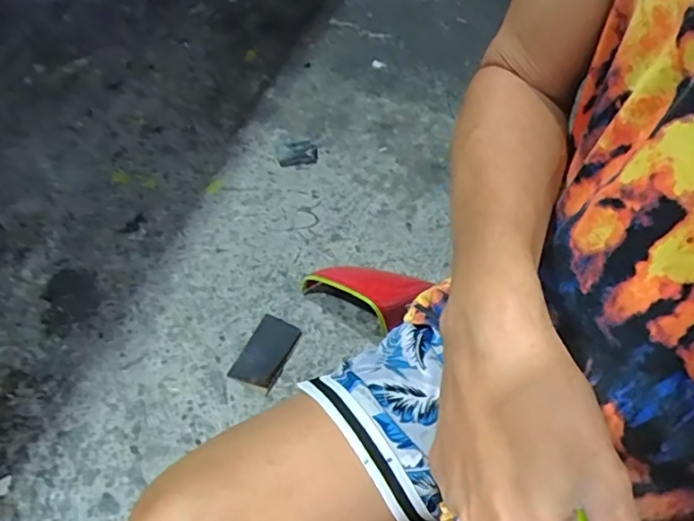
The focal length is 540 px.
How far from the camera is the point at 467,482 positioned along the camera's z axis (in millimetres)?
230

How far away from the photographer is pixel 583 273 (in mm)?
297

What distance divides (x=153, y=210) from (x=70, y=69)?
0.516 meters

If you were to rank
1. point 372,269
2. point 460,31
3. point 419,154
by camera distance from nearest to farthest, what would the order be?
point 372,269 < point 419,154 < point 460,31

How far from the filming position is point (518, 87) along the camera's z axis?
1.098ft

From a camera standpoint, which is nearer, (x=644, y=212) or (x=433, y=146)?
(x=644, y=212)

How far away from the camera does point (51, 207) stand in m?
1.027

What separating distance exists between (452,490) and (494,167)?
0.561 ft

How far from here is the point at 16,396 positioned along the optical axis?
32.50 inches

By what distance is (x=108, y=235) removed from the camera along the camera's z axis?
99.0 centimetres

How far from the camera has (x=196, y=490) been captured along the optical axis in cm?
35.7

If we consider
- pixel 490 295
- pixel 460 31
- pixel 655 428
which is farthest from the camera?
pixel 460 31

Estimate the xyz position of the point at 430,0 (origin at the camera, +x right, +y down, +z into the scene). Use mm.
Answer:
(202, -628, 1315)

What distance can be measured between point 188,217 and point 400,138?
1.454 ft

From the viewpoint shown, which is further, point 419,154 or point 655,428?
point 419,154

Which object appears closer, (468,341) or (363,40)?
(468,341)

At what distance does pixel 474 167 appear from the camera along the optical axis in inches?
12.37

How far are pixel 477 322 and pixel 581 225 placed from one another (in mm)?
94

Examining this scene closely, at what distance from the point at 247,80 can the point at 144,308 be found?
572 millimetres

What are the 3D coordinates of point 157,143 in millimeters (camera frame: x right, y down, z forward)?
(-392, -243, 1125)

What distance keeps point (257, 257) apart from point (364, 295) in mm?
255

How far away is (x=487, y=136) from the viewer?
12.74 inches

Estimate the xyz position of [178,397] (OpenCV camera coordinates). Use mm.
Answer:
(-256, 207, 824)
